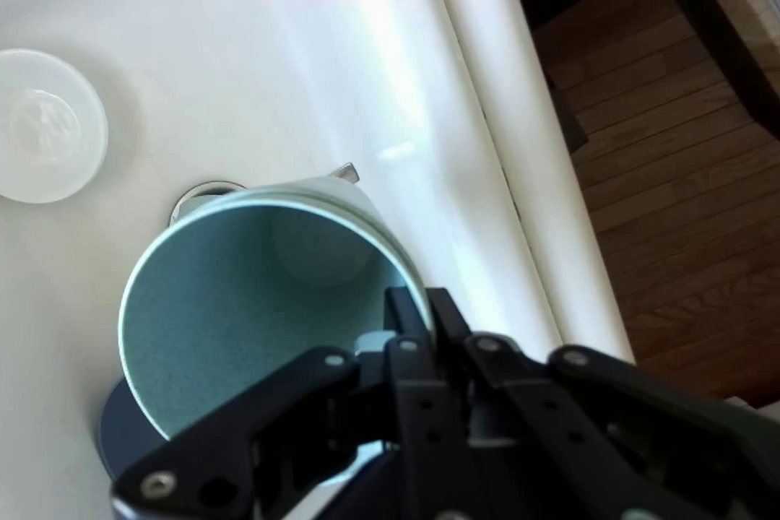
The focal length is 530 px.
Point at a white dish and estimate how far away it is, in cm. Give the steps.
Pixel: (28, 120)
Opposite edges: (28, 50), (28, 202)
Apparent size = 202 − 50 = 152 px
True size ≈ 14.0 cm
Depth = focal length × true size ÷ apparent size = 530 × 14.0 ÷ 152 = 48.8 cm
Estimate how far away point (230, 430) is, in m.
0.097
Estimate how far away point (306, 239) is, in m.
0.257
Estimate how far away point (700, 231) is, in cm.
127.6
